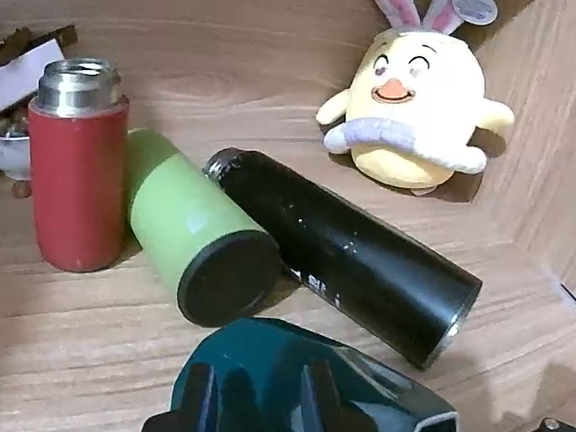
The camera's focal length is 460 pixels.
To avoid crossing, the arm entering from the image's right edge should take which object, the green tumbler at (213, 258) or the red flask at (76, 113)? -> the green tumbler
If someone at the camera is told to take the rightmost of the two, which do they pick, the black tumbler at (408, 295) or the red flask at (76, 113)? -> the black tumbler
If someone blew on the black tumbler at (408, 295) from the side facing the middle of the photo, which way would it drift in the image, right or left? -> right
